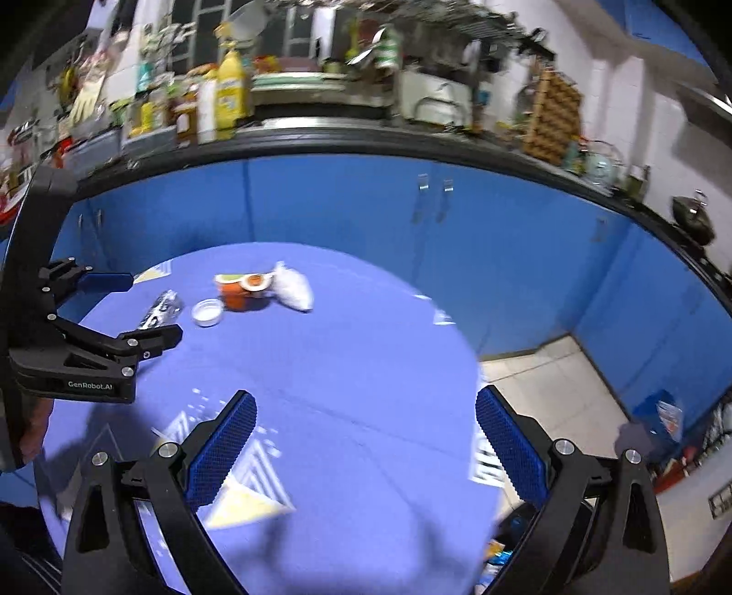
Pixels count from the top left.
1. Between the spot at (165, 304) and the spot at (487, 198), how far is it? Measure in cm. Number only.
66.6
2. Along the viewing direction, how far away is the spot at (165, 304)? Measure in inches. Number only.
11.9
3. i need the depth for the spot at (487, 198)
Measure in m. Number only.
0.579
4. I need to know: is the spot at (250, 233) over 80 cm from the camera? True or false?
false
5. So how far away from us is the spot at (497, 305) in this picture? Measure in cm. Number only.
84.9
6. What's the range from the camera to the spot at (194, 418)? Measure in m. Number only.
0.211
